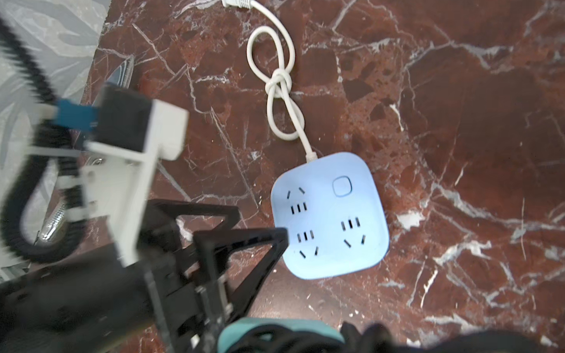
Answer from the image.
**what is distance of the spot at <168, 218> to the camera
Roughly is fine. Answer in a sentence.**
It's roughly 18 cm from the lens.

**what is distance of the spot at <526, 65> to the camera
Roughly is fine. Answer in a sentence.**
It's roughly 22 cm from the lens.

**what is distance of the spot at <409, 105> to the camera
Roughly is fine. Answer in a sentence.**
It's roughly 25 cm from the lens.

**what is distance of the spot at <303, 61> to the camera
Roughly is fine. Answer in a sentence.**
It's roughly 30 cm from the lens.

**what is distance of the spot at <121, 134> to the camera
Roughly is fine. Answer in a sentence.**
It's roughly 14 cm from the lens.

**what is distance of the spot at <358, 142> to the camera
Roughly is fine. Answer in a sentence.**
It's roughly 26 cm from the lens.

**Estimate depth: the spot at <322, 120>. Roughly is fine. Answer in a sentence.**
The spot at <322, 120> sits about 28 cm away.

